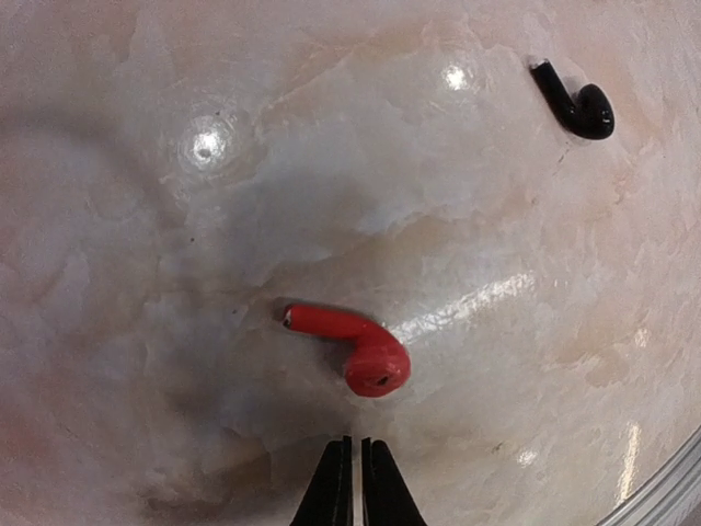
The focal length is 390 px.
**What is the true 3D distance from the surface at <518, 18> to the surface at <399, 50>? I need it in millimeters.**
Roughly 45 millimeters.

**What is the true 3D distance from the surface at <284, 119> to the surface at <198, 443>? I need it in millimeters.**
Roughly 85 millimeters.

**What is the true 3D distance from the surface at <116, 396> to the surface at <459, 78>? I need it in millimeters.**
Roughly 122 millimeters.

